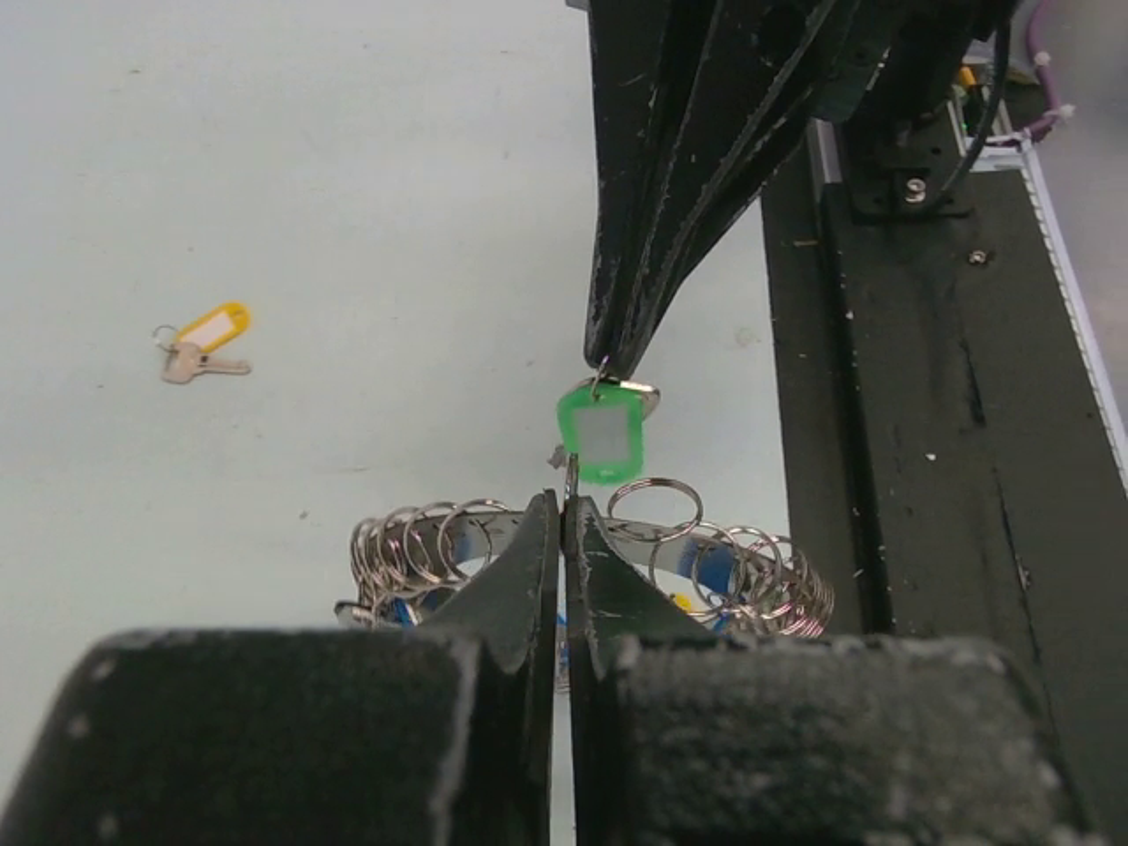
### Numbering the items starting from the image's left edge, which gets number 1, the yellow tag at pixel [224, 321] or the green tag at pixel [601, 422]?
The yellow tag.

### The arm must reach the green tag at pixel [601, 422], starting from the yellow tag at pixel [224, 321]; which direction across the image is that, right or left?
Right.

